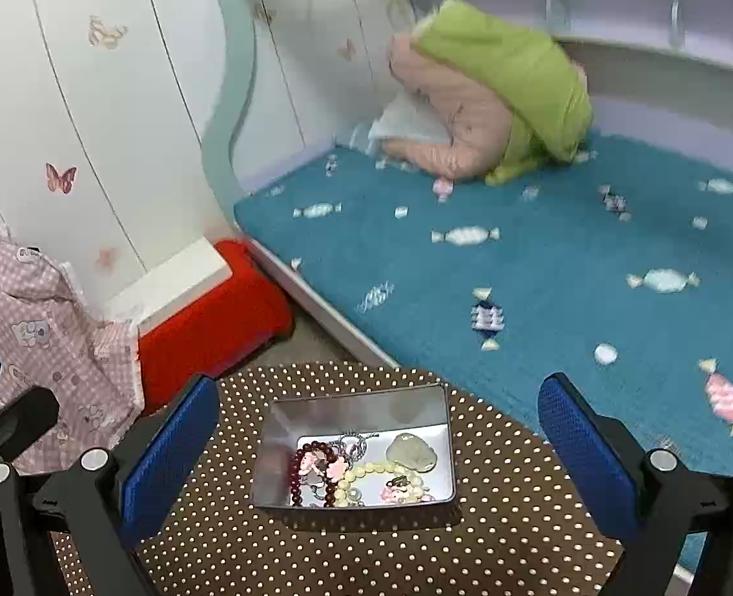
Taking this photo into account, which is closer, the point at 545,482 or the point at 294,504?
the point at 545,482

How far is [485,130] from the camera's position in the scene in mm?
1024

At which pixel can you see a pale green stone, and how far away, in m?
[409,451], 0.316 m

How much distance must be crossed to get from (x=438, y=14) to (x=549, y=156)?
579 millimetres

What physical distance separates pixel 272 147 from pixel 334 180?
309 mm

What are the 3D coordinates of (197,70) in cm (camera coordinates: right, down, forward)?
(-60.6, -78.6, 114.4)

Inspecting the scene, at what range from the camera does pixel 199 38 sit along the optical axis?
1085 millimetres

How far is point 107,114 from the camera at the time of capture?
1031 millimetres

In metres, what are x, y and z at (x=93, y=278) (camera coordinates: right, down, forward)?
(-1.026, -0.052, 1.240)

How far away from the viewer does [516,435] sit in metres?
0.305

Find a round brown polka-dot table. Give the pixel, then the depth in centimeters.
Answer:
(380,576), 24.7 centimeters

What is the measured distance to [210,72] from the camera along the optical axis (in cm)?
117.5

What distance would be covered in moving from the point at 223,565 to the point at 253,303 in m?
1.088

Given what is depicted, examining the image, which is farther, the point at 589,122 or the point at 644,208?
the point at 589,122

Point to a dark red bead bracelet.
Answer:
(296,466)

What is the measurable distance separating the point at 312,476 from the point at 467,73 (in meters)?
1.097

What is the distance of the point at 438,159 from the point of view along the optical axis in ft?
3.872

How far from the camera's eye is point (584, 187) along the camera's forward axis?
3.279ft

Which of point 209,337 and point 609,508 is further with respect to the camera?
point 209,337

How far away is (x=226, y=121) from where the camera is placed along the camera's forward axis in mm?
1291

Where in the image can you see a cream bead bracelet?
[367, 472]
